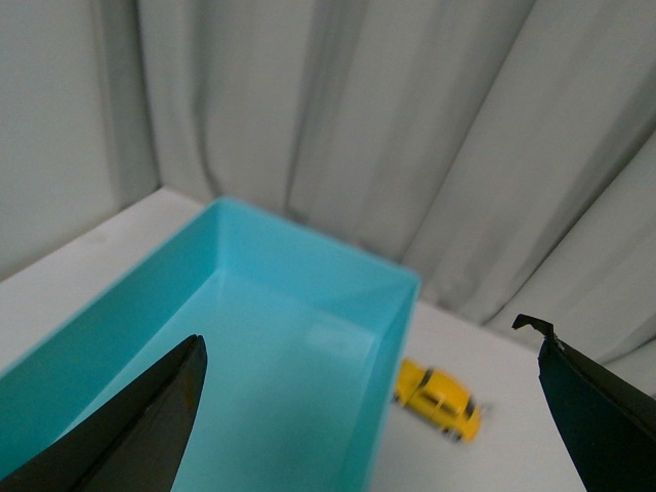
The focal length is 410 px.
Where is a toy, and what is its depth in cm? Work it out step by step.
Position in the image: (439, 400)
Opposite edges: (426, 419), (452, 377)
Size in the image = √((452 - 426)² + (419 - 377)²) = 49 px
Physical size ≈ 4.9 cm
Distance = focal length · physical size / size in the image = 410 · 4.9 / 49 = 41.0 cm
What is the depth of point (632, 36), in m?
0.30
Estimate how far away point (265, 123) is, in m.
0.46
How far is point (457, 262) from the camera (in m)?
0.49
